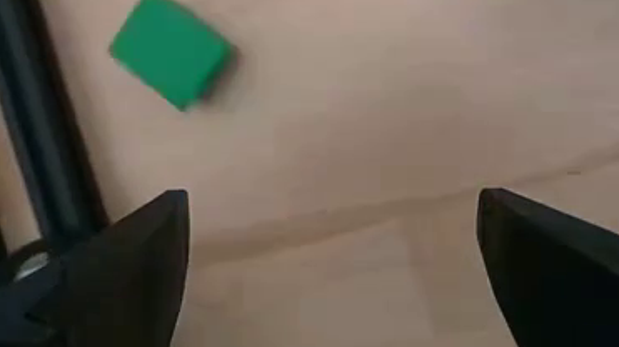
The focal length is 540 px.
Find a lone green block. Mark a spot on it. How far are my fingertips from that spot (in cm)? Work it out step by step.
Where the fingertips would meet: at (328, 219), depth: about 11.0 cm
Lone green block: at (171, 50), depth: about 20.5 cm
Ahead = object depth - fingertip depth = 20.5 - 11.0 = 9.5 cm
Right of the fingertips: about -5.1 cm
Down from the fingertips: about -4.7 cm
Straight-line distance = sqrt(ahead^2 + right^2 + down^2) = sqrt(9.5^2 + (-5.1)^2 + (-4.7)^2) = 11.8 cm
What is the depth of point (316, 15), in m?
0.209
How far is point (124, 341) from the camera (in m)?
0.077
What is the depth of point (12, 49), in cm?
22.3
